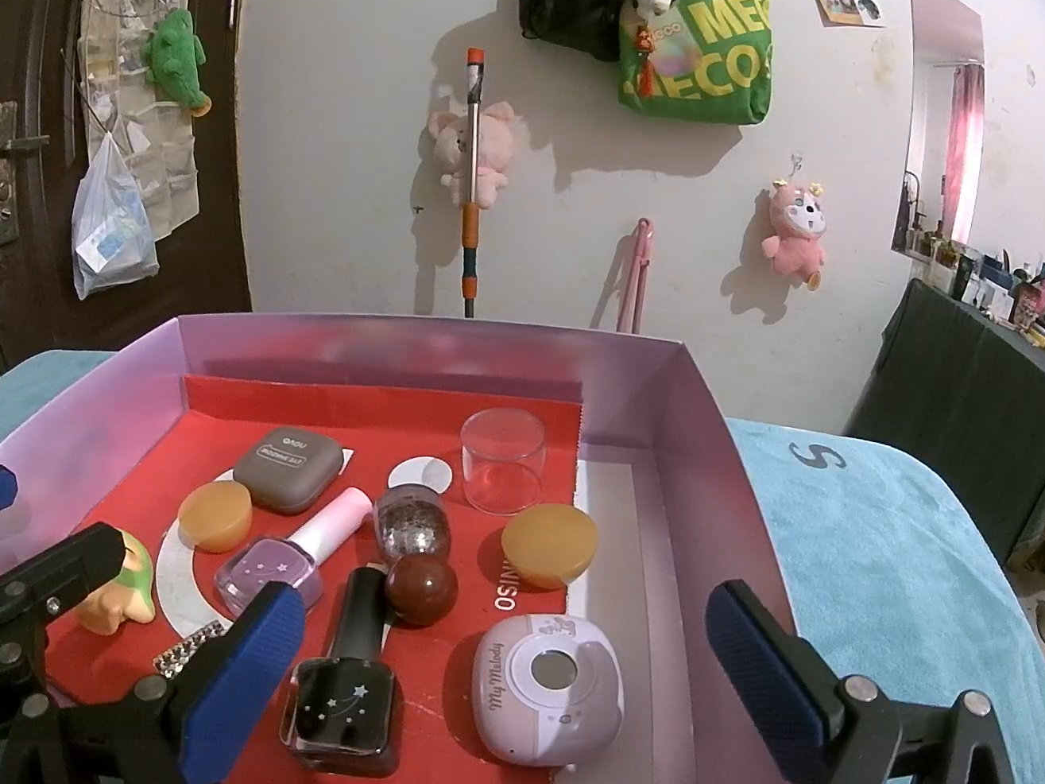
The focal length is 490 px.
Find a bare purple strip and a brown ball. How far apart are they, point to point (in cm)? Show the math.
Bare purple strip: at (629, 609), depth: about 18.3 cm
Brown ball: at (420, 586), depth: about 16.3 cm
Offset in the image plane: about 8.1 cm
Depth offset = 18.3 - 16.3 = 2.0 cm
Total distance = sqrt(offset in the image plane^2 + depth offset^2) = sqrt(8.1^2 + 2.0^2) = 8.3 cm
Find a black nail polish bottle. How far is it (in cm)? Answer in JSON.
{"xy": [342, 681], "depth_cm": 12.9}
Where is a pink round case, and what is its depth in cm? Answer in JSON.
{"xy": [550, 688], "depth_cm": 12.6}
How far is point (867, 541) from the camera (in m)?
0.21
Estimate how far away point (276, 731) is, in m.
0.13
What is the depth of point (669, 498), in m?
0.23
